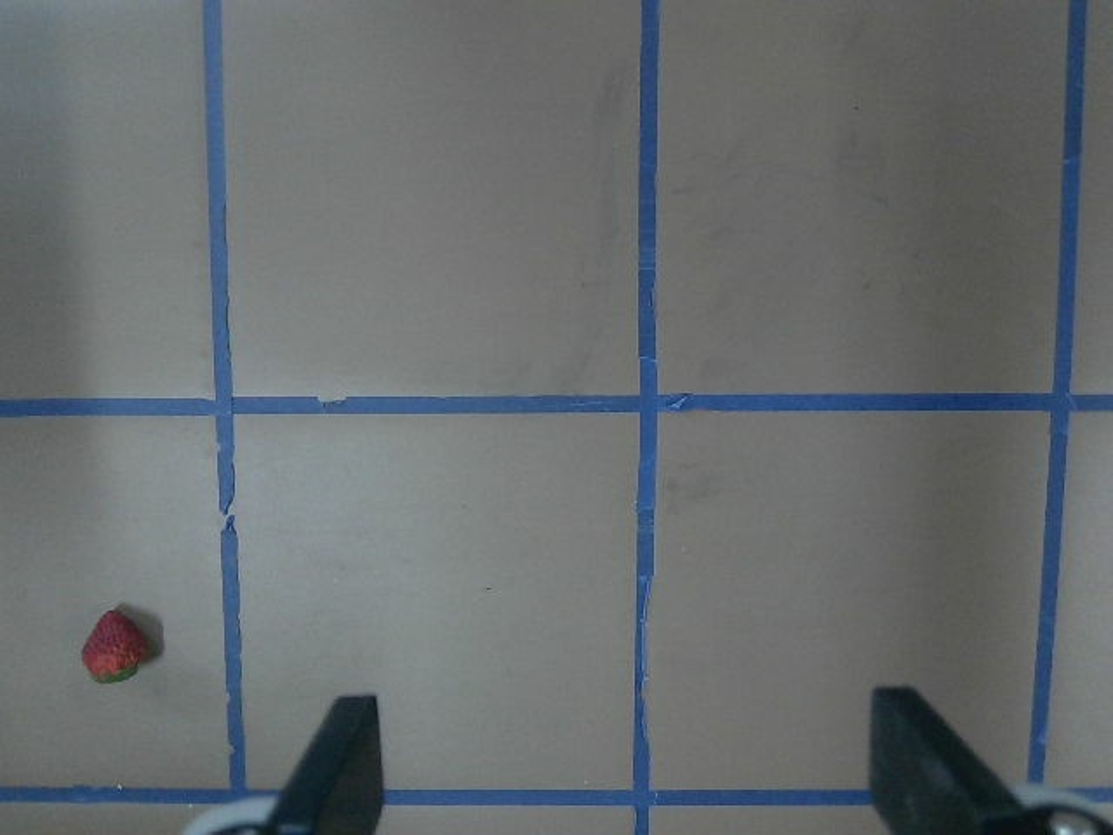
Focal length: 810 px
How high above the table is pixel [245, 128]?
0 millimetres.
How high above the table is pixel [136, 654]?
15 millimetres.
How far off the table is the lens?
460 millimetres.
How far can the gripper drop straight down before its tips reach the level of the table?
305 millimetres.
